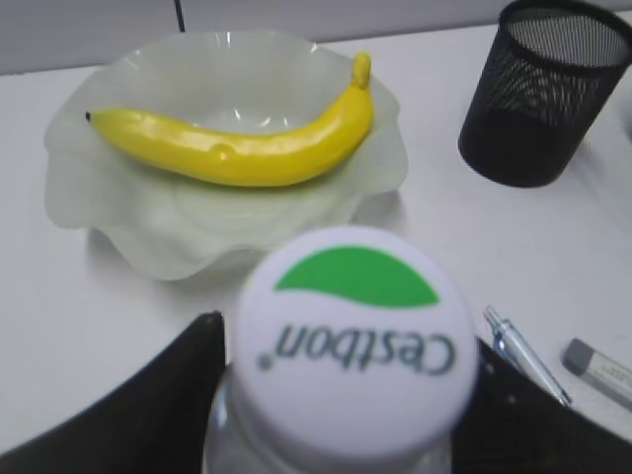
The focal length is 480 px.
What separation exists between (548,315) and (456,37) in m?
0.286

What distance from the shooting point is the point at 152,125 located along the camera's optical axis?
11.88 inches

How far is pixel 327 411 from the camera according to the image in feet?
0.204

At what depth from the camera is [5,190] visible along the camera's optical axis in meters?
0.321

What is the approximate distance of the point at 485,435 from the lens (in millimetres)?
83

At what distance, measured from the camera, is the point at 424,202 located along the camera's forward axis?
0.327 m

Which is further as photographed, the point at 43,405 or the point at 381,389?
the point at 43,405

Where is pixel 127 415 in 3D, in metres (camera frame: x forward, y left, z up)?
(0.075, 0.029, -0.030)

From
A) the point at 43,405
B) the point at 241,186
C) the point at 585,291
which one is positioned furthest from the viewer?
the point at 241,186

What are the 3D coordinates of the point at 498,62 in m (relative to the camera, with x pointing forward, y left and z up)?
(0.294, -0.109, 0.094)

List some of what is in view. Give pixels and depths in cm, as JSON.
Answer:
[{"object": "white cap", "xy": [355, 341], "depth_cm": 6.6}]

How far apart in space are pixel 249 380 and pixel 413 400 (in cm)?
2.2

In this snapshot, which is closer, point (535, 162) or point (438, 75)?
point (535, 162)

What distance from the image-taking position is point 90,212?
27.1 cm

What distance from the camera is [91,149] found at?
304 mm

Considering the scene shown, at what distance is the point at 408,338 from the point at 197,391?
0.050 meters

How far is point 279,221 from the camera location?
1.028ft

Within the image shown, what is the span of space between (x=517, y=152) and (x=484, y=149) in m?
0.022
